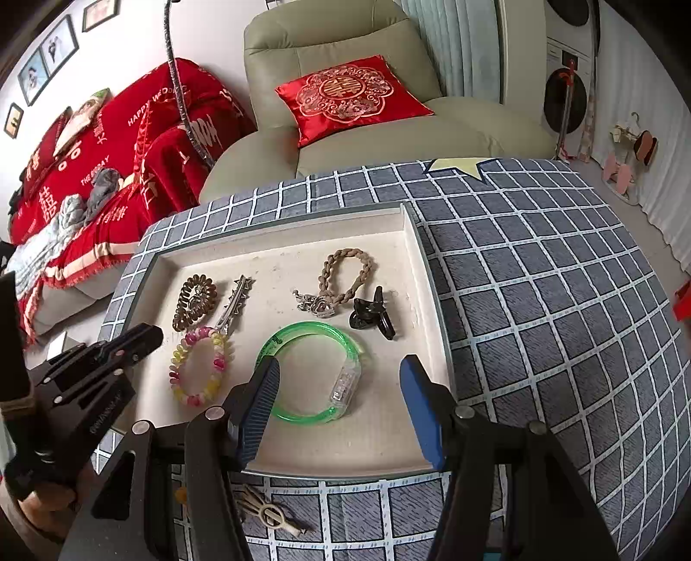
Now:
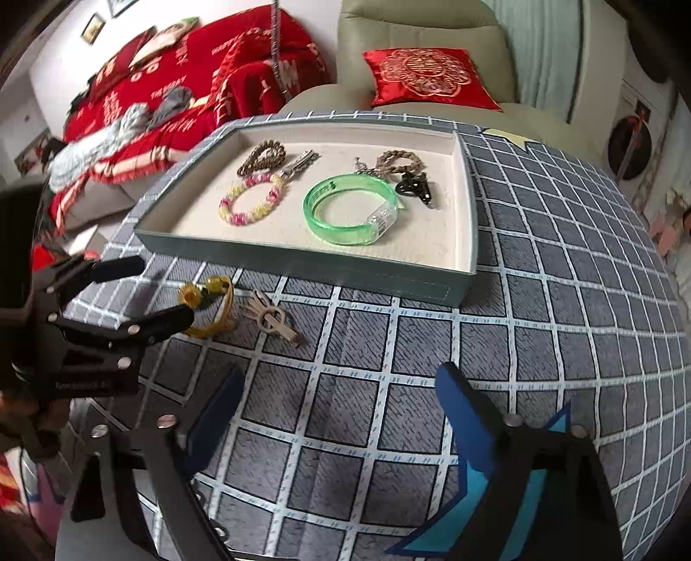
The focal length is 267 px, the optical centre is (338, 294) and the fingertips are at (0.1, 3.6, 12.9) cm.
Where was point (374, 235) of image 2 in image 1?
[342, 409]
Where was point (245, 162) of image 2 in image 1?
[177, 307]
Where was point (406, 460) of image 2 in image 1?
out of view
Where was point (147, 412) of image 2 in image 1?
out of view
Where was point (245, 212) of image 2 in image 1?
[199, 393]
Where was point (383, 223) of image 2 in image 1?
[348, 393]
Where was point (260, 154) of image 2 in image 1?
[189, 294]
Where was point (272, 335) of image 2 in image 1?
[278, 529]
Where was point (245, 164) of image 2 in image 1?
[178, 312]
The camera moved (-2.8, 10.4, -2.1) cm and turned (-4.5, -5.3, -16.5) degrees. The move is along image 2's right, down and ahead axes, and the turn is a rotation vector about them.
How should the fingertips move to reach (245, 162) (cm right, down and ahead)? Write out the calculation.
Same point in image 1: (177, 307)
Lens distortion: too large to triangulate
Estimated depth ≈ 26.4 cm
Right of the camera ≈ -10.7 cm
Down from the camera ≈ -15.2 cm
Offset = (right, down, depth) - fingertips = (-10.7, -15.2, 26.4) - (0.1, 3.6, 12.9) = (-10.8, -18.8, 13.5) cm
Would the fingertips close on that exact spot? no
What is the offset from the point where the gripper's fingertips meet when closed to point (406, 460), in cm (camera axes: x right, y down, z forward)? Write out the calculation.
Same point in image 1: out of view, so can't triangulate
Estimated depth ≈ 11.4 cm
Right of the camera ≈ 3.5 cm
Down from the camera ≈ 8.5 cm
Offset = (right, down, depth) - fingertips = (3.5, 8.5, 11.4) - (0.1, 3.6, 12.9) = (3.4, 4.9, -1.5) cm
Would the fingertips close on that exact spot? no
